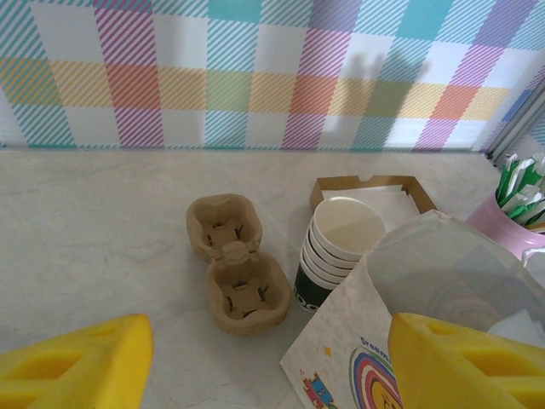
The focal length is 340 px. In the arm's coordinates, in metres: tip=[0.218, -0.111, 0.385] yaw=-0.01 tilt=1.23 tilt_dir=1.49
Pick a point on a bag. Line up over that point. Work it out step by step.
Bag: pixel (426, 290)
Where the gripper would land: below the picture
Error right in the picture ≈ 0.197 m
Error up in the picture ≈ 0.135 m
Picture right, in the arm's axes = (cos(yaw), sin(yaw)) = (cos(-0.01), sin(-0.01)) = (1.000, -0.010)
Picture up, in the arm's axes = (-sin(yaw), cos(yaw)) = (0.010, 1.000)
Move = error right × picture right + error up × picture up = 0.197 × (1.000, -0.010) + 0.135 × (0.010, 1.000) = (0.198, 0.133) m
Goal = tip + move = (0.218, -0.111) + (0.198, 0.133) = (0.416, 0.022) m
Length of the move = √(0.198² + 0.133²) = 0.239 m
Lined up to begin with (within 0.02 m)? 0.239 ≥ 0.02, so no
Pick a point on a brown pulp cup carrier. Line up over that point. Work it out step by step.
Brown pulp cup carrier: pixel (234, 273)
Where the gripper would land: below the picture
Error right in the picture ≈ 0.007 m
Error up in the picture ≈ 0.221 m
Picture right, in the arm's axes = (cos(yaw), sin(yaw)) = (cos(-0.01), sin(-0.01)) = (1.000, -0.010)
Picture up, in the arm's axes = (-sin(yaw), cos(yaw)) = (0.010, 1.000)
Move = error right × picture right + error up × picture up = 0.007 × (1.000, -0.010) + 0.221 × (0.010, 1.000) = (0.009, 0.221) m
Goal = tip + move = (0.218, -0.111) + (0.009, 0.221) = (0.227, 0.110) m
Length of the move = √(0.009² + 0.221²) = 0.221 m
Lined up to begin with (within 0.02 m)? 0.221 ≥ 0.02, so no
